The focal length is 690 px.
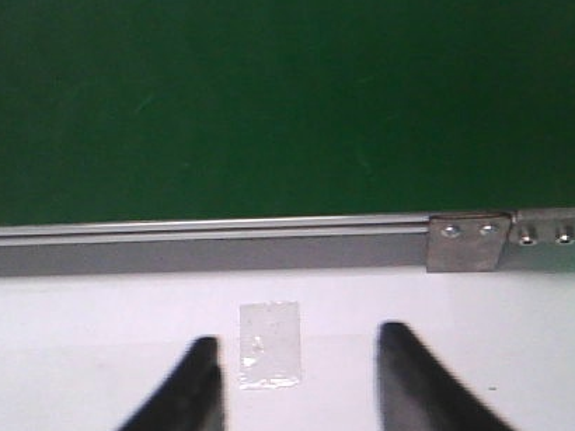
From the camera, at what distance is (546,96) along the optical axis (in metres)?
0.305

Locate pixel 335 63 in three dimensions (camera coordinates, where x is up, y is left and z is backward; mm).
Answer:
(72, -23, -326)

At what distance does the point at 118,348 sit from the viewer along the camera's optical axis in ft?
1.183

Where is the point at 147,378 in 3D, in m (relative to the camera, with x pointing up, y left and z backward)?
(-0.082, 0.070, -0.353)

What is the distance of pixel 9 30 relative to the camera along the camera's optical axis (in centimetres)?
35.8

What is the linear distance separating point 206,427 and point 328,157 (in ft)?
0.733

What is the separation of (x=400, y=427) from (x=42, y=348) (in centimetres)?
30.8

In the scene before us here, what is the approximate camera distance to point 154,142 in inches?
12.71

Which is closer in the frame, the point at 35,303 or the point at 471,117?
the point at 471,117

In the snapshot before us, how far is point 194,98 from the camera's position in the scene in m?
0.329

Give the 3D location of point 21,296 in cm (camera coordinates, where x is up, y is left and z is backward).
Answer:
(-4.4, 14.4, -37.9)

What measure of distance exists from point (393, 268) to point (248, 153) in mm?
101

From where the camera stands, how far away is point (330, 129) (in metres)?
0.313

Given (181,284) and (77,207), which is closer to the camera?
(77,207)

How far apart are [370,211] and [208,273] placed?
0.113 m

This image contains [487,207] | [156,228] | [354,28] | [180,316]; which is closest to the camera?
[487,207]

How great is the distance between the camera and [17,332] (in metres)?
0.371

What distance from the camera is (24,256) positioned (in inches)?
15.27

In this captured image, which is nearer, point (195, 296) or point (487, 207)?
point (487, 207)

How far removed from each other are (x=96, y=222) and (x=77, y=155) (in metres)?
0.037

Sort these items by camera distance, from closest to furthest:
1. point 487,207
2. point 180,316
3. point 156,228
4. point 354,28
1. point 487,207
2. point 156,228
3. point 354,28
4. point 180,316

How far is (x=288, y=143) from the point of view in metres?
0.313

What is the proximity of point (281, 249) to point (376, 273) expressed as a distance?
52mm
